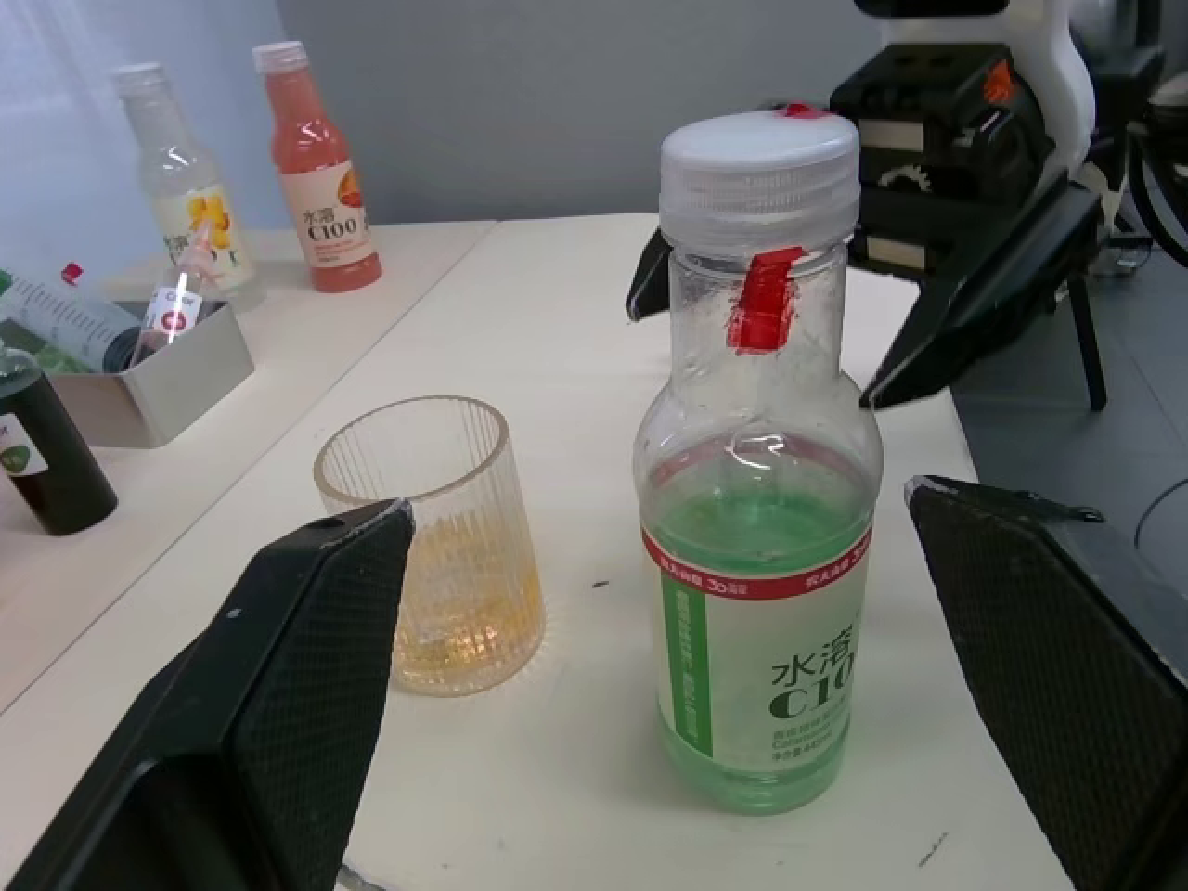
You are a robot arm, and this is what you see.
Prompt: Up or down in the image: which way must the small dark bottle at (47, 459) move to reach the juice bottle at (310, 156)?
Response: Up.

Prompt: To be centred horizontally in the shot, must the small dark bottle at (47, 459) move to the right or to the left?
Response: Right.

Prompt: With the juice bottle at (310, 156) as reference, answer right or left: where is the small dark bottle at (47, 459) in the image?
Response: Left.

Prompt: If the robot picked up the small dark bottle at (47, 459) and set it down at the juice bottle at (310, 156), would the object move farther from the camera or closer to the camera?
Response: Farther.

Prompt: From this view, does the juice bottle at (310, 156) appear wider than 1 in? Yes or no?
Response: Yes.

